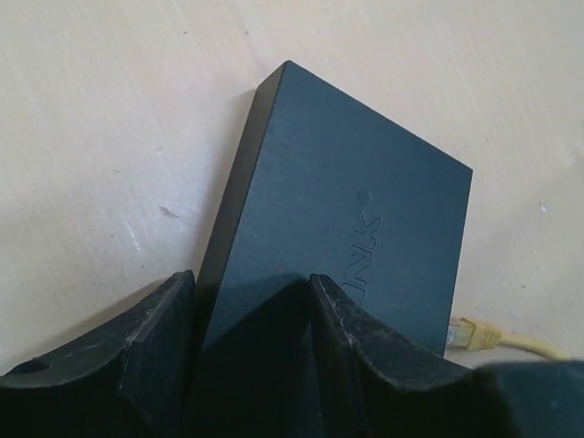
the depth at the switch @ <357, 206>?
15.8 centimetres.
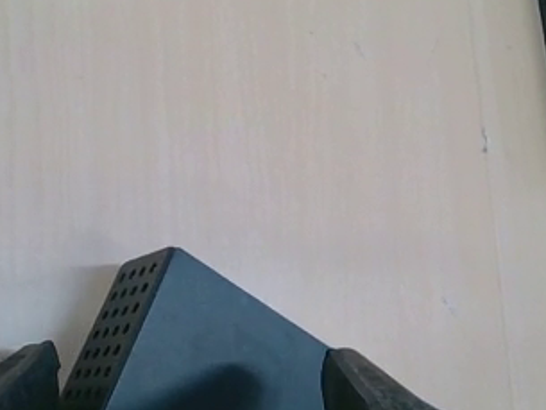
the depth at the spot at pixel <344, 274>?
21.1 centimetres.
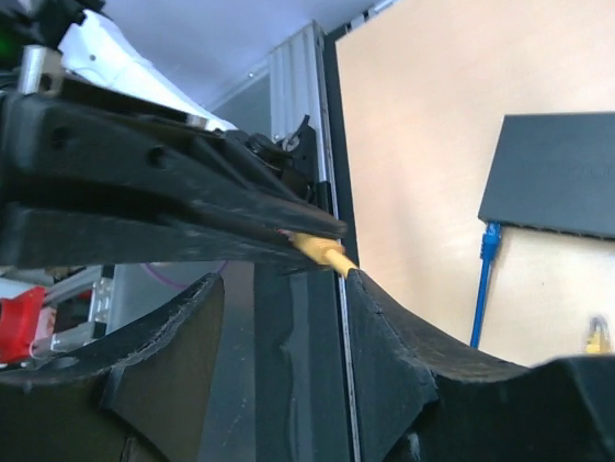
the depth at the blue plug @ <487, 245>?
37.9 centimetres.
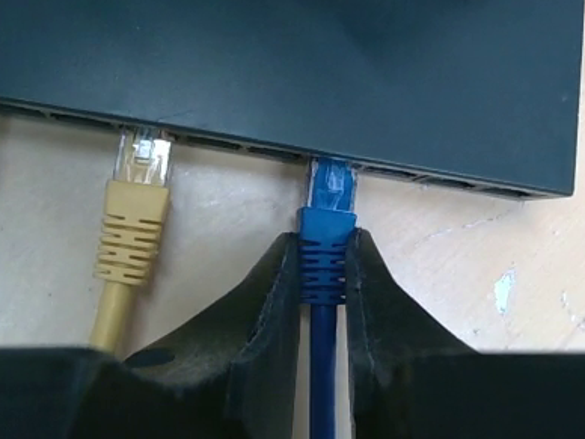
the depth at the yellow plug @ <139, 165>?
14.0 centimetres.
